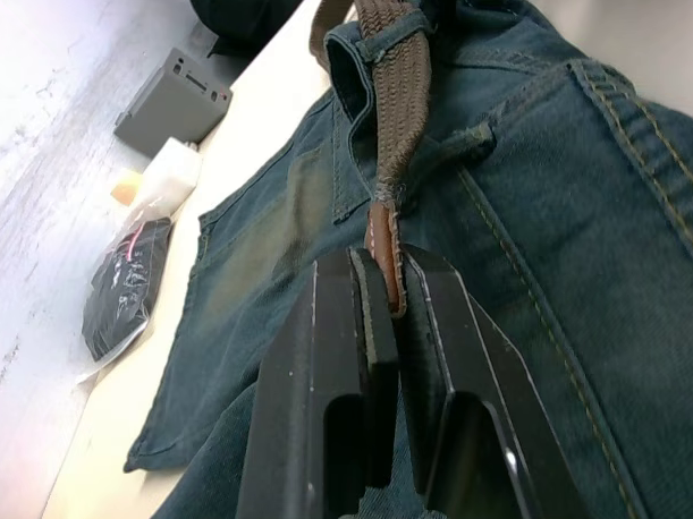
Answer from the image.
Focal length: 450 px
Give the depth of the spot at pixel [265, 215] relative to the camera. 370 mm.
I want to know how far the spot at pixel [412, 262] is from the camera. 80 mm.
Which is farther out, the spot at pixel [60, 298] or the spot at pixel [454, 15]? The spot at pixel [60, 298].
